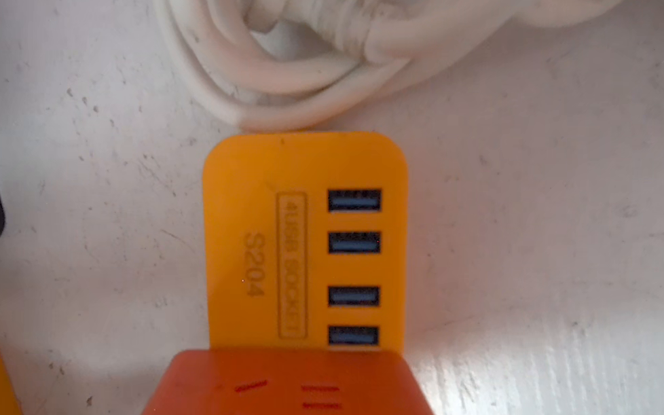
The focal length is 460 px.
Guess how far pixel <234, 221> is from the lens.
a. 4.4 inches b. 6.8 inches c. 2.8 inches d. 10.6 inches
a
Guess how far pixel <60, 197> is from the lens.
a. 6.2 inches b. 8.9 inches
a
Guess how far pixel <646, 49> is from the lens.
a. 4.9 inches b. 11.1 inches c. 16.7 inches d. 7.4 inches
a
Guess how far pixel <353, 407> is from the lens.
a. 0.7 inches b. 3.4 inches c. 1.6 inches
b
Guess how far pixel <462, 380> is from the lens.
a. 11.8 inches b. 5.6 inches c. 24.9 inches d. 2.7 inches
b
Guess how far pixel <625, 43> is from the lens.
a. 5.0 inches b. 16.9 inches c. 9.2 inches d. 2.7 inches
a
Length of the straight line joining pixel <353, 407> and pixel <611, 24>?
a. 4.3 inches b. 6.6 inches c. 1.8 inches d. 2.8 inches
a
